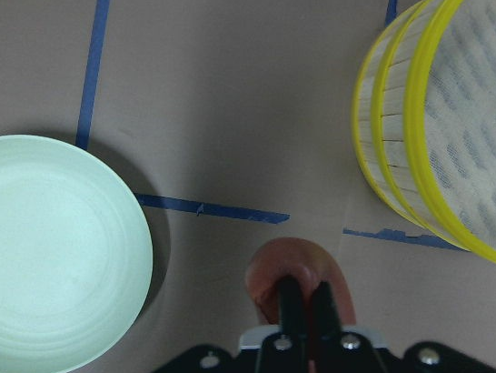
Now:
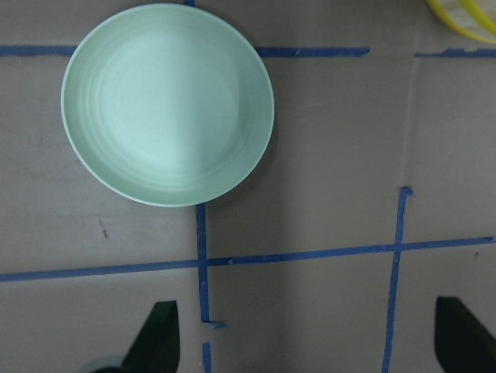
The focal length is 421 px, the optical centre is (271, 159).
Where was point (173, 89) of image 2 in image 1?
[43, 230]
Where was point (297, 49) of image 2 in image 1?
[201, 205]
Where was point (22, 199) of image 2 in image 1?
out of view
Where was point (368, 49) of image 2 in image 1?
[287, 216]
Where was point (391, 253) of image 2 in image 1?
out of view
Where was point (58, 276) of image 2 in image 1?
out of view
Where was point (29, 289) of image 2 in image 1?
out of view
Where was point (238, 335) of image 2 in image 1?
out of view
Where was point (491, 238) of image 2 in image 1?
out of view
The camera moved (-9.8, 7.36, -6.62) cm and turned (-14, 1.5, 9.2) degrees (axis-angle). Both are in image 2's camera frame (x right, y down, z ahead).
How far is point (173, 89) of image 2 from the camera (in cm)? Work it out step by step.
Match in image 1: (43, 230)
Lens distortion: small
Corrected for the turn = (43, 230) rotated by (14, -1.5, -9.2) degrees = (40, 163)
Shift in x = 40 - 173 = -133 px
Pixels from centre = 40 - 271 = -231 px
Depth = (focal length · move right - pixels from centre · move ahead) / shift = (421 · (-9.8) - (-231) · (-6.62)) / (-133) = (-4125.8 - 1529.22) / (-133) = -5655.02 / (-133) = 42.5 cm
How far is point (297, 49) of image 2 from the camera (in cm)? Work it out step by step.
Match in image 1: (201, 205)
Lens distortion: small
Corrected for the turn = (201, 205) rotated by (14, -1.5, -9.2) degrees = (190, 114)
Shift in x = 190 - 297 = -107 px
Pixels from centre = 190 - 271 = -81 px
Depth = (focal length · move right - pixels from centre · move ahead) / shift = (421 · (-9.8) - (-81) · (-6.62)) / (-107) = (-4125.8 - 536.22) / (-107) = -4662.02 / (-107) = 43.6 cm
